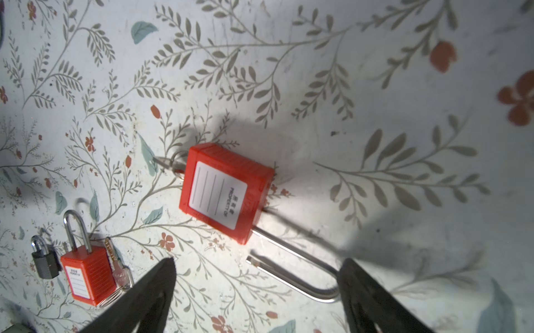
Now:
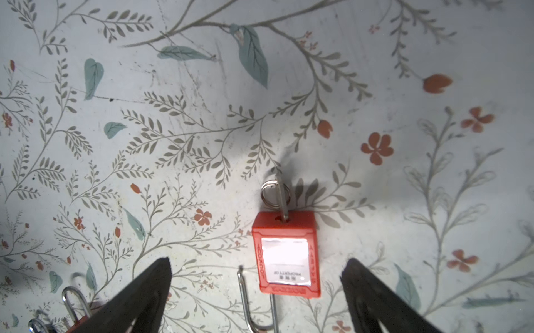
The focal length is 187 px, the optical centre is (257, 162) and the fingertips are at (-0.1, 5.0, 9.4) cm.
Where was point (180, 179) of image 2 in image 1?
[210, 107]
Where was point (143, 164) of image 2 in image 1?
[170, 81]
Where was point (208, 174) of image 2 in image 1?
[247, 105]
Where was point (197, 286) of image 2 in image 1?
[206, 243]
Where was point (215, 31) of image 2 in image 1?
out of view
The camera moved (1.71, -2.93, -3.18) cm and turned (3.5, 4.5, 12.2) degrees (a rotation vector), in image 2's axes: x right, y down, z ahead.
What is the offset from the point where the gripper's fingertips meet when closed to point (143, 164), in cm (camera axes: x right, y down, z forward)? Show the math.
Same point in image 1: (170, 81)
Lens distortion: small, but non-square pixels can throw off triangulation
Estimated depth ≈ 15.1 cm
Right of the camera = (x − centre x) × depth ÷ focal length = (143 − 257) × 15.1 ÷ 187 = -9.2 cm
Down from the camera = (y − centre y) × depth ÷ focal length = (164 − 162) × 15.1 ÷ 187 = 0.2 cm
From the fingertips = (right, down, depth) − fingertips = (-9.2, 0.2, 15.1) − (-0.1, 5.0, 9.4) = (-9.1, -4.8, 5.7) cm
Would closing now pinch that exact spot? no
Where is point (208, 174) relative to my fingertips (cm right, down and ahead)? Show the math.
Same point in image 1: (247, 105)
Lens distortion: small
Without the rotation = (247, 105) rotated by (-3.5, -4.5, -12.2) degrees = (222, 122)
Shift in y = 122 − 174 = -52 px
Pixels from centre = 122 − 162 = -40 px
Depth = (focal length × move down − pixels from centre × move ahead) ÷ shift = (187 × (-2.93) − (-40) × (-3.18)) ÷ (-52) = (-547.91 − 127.2) ÷ (-52) = -675.11 ÷ (-52) = 13.0 cm
Right of the camera = (x − centre x) × depth ÷ focal length = (208 − 257) × 13.0 ÷ 187 = -3.4 cm
Down from the camera = (y − centre y) × depth ÷ focal length = (174 − 162) × 13.0 ÷ 187 = 0.8 cm
From the fingertips = (right, down, depth) − fingertips = (-3.4, 0.8, 13.0) − (-0.1, 5.0, 9.4) = (-3.3, -4.2, 3.6) cm
Would closing now pinch that exact spot? no
